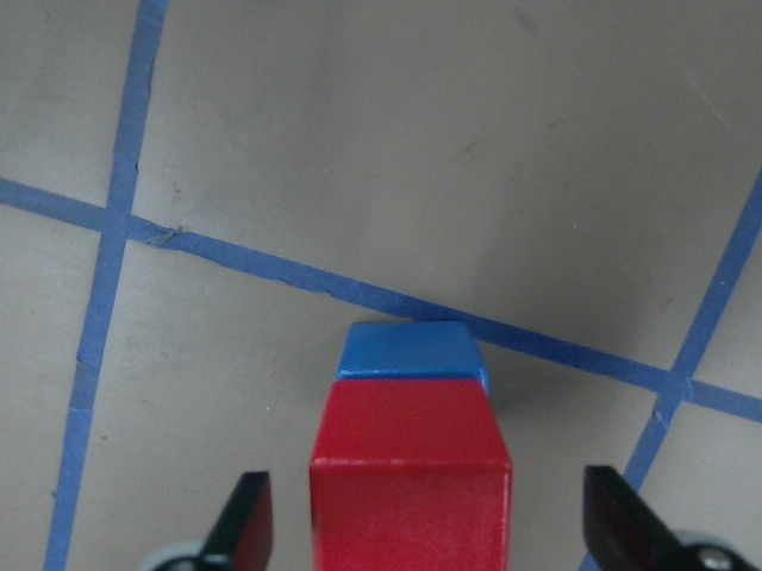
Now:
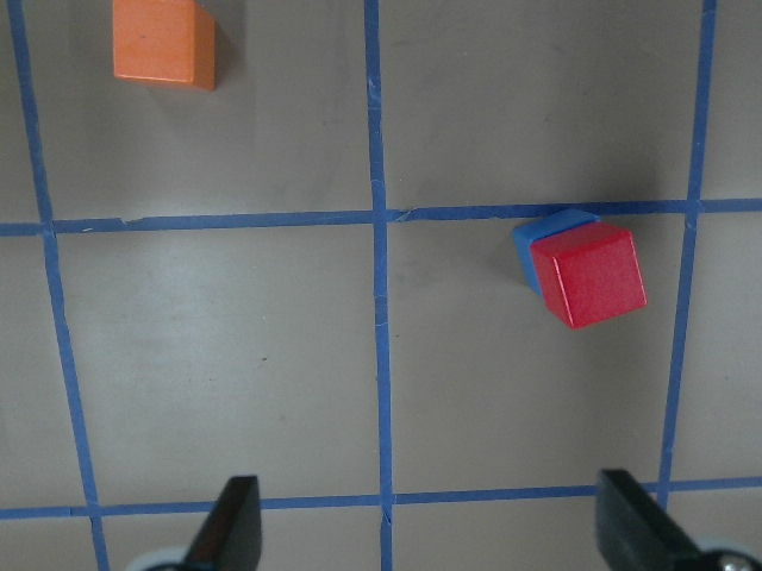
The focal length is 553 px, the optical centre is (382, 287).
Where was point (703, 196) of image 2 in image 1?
[698, 375]
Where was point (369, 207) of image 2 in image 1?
[101, 201]
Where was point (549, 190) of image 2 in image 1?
[435, 279]
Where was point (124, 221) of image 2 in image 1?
out of view
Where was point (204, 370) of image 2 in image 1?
out of view
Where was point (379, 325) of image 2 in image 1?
[76, 410]
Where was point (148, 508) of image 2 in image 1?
out of view
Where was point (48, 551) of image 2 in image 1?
out of view
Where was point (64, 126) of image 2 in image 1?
out of view
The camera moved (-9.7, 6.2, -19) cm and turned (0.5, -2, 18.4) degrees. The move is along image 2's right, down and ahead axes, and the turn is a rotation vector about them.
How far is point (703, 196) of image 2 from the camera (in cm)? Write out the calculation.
Match in image 1: (698, 375)
Lens distortion: small
With the camera's turn undone = (698, 375) rotated by (-0.5, 2, -18.4) degrees = (737, 272)
Parallax in y = 272 - 196 = 76 px
Pixels from centre = 272 - 287 = -15 px
Depth = (focal length · move down - pixels from centre · move ahead) / parallax = (553 · 6.2 - (-15) · (-19)) / 76 = (3428.6 - 285) / 76 = 3143.6 / 76 = 41.4 cm
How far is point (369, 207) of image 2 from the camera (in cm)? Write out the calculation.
Match in image 1: (101, 201)
Lens distortion: small
With the camera's turn undone = (101, 201) rotated by (-0.5, 2, -18.4) degrees = (113, 296)
Parallax in x = 113 - 369 = -256 px
Pixels from centre = 113 - 382 = -269 px
Depth = (focal length · move right - pixels from centre · move ahead) / parallax = (553 · (-9.7) - (-269) · (-19)) / (-256) = (-5364.1 - 5111) / (-256) = -10475.1 / (-256) = 40.9 cm
